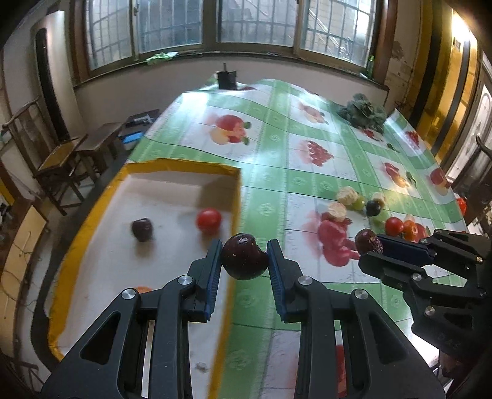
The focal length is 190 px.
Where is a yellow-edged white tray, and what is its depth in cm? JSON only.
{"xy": [148, 167], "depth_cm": 26.1}
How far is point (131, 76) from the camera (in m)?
1.083
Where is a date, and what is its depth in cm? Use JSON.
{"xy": [367, 241], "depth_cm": 11.7}
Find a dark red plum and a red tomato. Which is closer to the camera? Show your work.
Dark red plum: pixel (243, 258), depth ≈ 10.6 cm
Red tomato: pixel (209, 219), depth ≈ 21.6 cm
Comparison: 10.6 < 21.6
Closer: dark red plum
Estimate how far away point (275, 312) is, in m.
0.172
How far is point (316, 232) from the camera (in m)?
0.242
